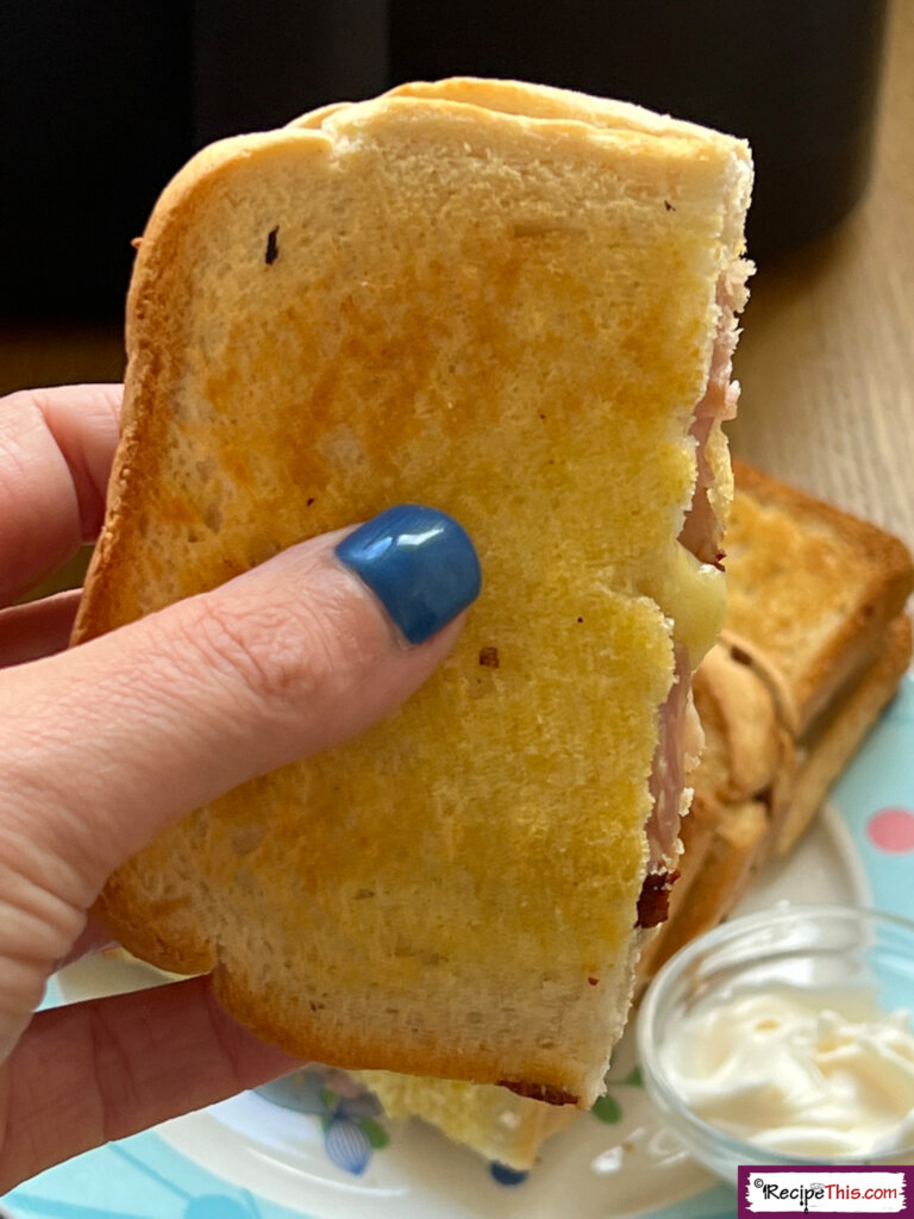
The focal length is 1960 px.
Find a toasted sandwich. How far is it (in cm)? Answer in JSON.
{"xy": [564, 489], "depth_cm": 21.6}
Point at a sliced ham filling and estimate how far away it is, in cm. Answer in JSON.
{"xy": [705, 550], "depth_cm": 22.8}
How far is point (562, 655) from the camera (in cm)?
21.9
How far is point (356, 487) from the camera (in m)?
0.219
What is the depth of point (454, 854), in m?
0.223
